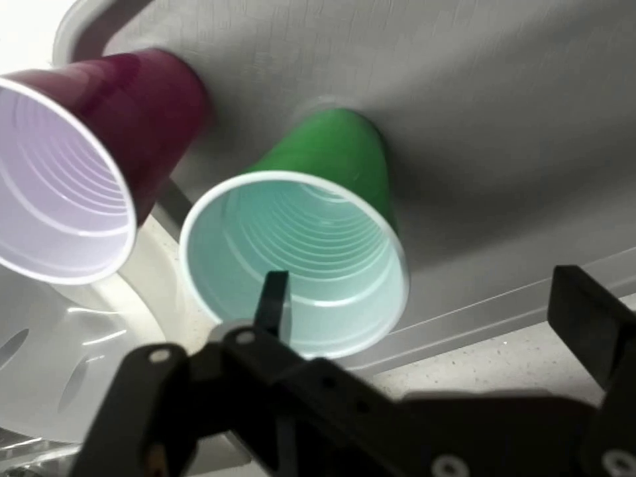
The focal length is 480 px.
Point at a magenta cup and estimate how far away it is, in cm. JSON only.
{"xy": [47, 148], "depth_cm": 23.7}
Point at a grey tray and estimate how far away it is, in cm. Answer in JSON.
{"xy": [556, 108], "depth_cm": 25.6}
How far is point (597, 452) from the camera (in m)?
0.071
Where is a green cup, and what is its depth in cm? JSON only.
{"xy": [297, 217], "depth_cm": 26.5}
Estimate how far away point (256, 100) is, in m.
0.280
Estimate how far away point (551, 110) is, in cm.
25.6
